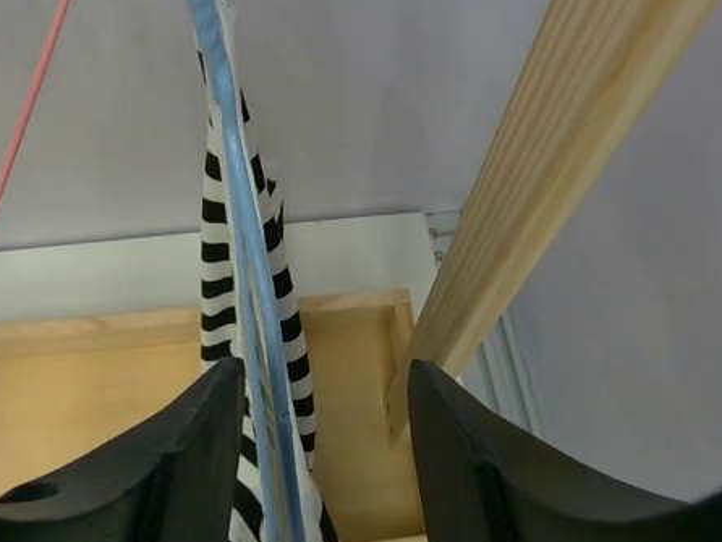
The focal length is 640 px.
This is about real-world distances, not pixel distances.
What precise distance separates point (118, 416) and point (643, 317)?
45.6cm

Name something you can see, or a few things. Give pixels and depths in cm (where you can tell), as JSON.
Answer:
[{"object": "blue hanger", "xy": [242, 198]}, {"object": "striped strap", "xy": [220, 274], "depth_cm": 45.2}]

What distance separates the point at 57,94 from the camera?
1.549ft

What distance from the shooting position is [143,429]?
0.097 m

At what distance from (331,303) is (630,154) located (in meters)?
0.286

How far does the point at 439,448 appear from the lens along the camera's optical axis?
105 mm

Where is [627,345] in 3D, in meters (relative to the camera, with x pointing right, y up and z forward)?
(0.202, -0.057, 0.487)

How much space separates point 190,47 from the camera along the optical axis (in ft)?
1.496

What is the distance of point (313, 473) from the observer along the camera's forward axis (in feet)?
1.880

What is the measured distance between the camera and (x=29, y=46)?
1.404 ft

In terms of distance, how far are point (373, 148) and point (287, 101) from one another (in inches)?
4.30

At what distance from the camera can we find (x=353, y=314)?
61.7cm

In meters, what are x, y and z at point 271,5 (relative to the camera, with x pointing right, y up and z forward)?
(-0.062, 0.182, 0.435)

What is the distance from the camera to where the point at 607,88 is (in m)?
0.188

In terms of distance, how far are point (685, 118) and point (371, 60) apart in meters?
0.228

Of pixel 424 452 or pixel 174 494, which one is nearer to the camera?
pixel 174 494

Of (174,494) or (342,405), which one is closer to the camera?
(174,494)

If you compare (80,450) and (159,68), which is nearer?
(159,68)
